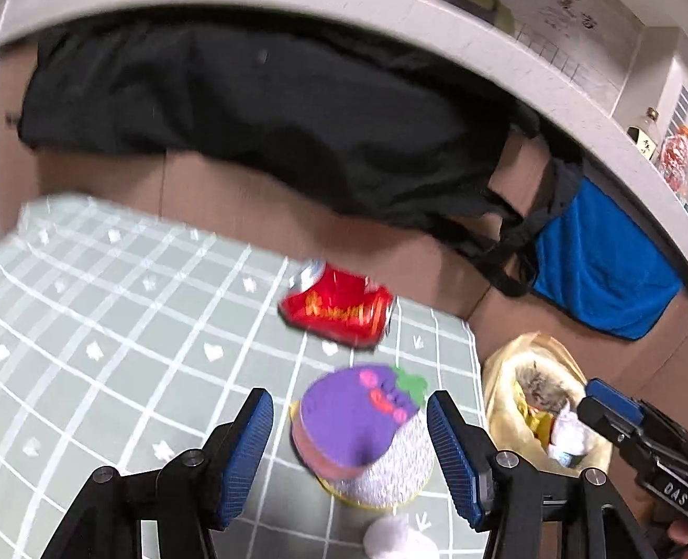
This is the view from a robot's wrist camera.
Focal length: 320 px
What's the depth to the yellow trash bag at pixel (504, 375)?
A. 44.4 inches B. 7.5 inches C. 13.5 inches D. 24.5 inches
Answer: C.
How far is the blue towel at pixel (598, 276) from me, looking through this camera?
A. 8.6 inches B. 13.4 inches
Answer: B.
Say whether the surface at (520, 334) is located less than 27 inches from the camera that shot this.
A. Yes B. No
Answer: A.
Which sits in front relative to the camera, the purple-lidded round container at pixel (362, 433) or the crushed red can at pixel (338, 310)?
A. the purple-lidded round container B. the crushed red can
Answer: A.
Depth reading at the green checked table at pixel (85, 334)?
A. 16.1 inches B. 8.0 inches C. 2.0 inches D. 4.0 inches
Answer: B.
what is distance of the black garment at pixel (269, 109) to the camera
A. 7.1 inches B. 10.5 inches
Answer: B.
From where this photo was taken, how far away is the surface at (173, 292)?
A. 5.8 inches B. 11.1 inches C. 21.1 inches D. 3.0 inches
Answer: B.
